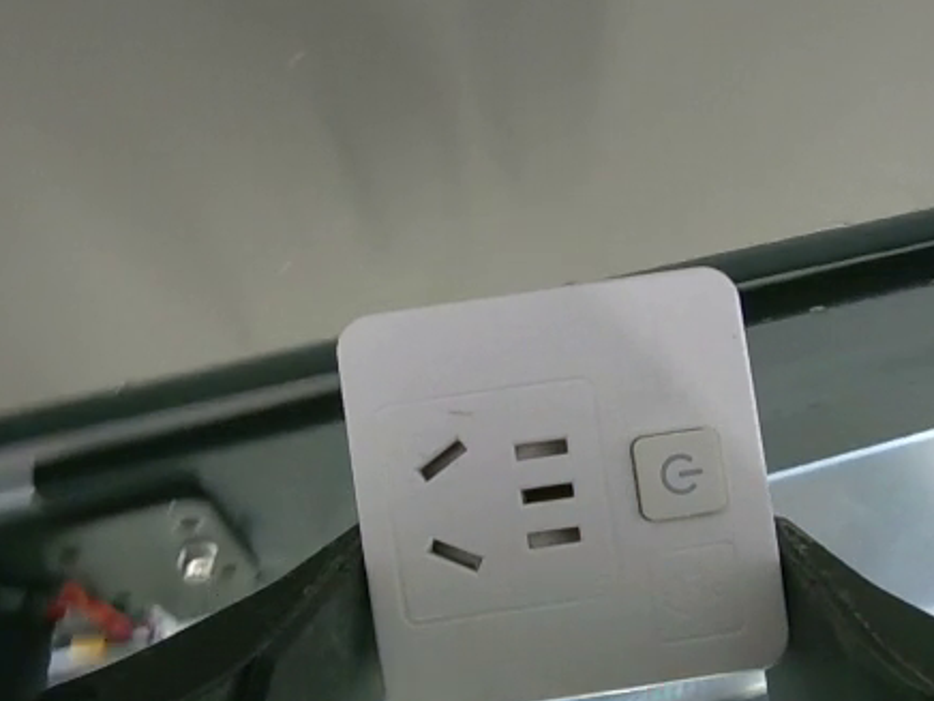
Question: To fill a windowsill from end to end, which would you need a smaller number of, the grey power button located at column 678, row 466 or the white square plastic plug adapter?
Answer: the white square plastic plug adapter

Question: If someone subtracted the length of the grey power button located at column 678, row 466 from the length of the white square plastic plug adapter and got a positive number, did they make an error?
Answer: no

